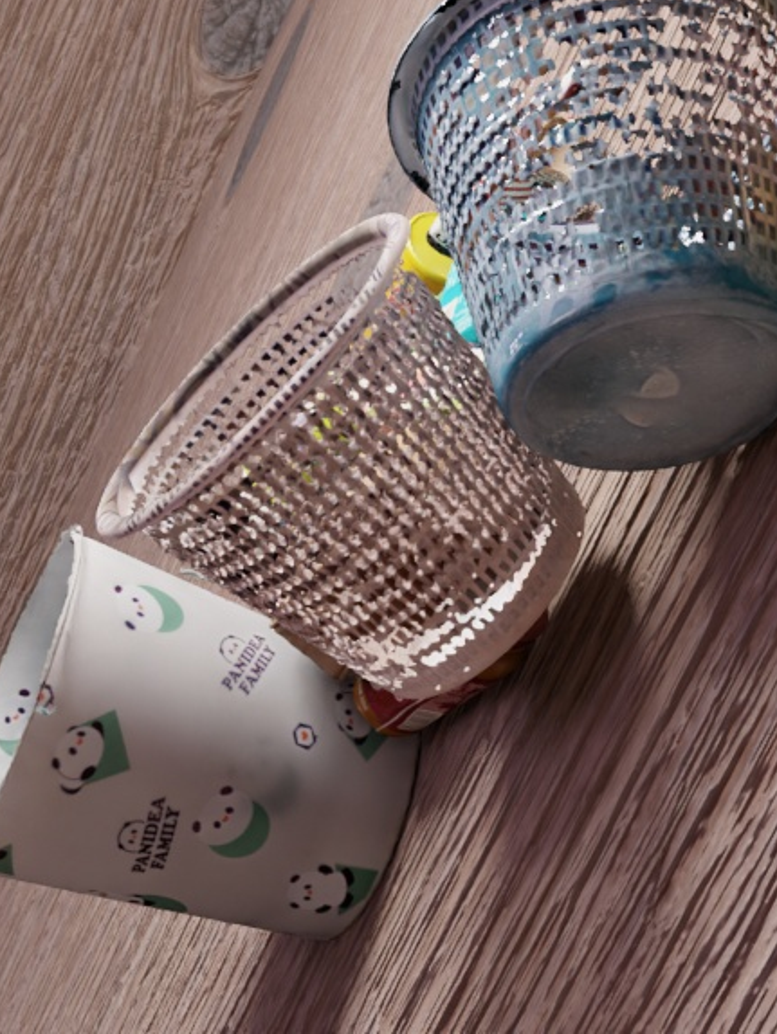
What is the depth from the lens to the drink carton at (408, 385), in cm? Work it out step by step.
Edge pixels: (334, 382), (496, 403)
Real span across the line of sight ≈ 11.7 cm
Span in the image = √((496 - 334)² + (403 - 382)²) = 163 px
Focal length ≈ 1650 px
Depth = focal length · real span / span in the image = 1650 · 11.7 / 163 = 118.4 cm
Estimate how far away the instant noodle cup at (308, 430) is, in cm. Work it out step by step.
Edge pixels: (333, 394), (296, 487)
Real span across the line of sight ≈ 8.4 cm
Span in the image = √((333 - 296)² + (487 - 394)²) = 100 px
Depth = focal length · real span / span in the image = 1650 · 8.4 / 100 = 138.6 cm
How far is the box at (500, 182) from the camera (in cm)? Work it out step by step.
Edge pixels: (420, 149), (589, 149)
Real span across the line of sight ≈ 12.4 cm
Span in the image = 589 - 420 = 169 px
Depth = focal length · real span / span in the image = 1650 · 12.4 / 169 = 121.1 cm
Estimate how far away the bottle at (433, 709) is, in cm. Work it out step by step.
Edge pixels: (352, 696), (545, 629)
Real span across the line of sight ≈ 12.3 cm
Span in the image = √((545 - 352)² + (696 - 629)²) = 204 px
Depth = focal length · real span / span in the image = 1650 · 12.3 / 204 = 99.5 cm
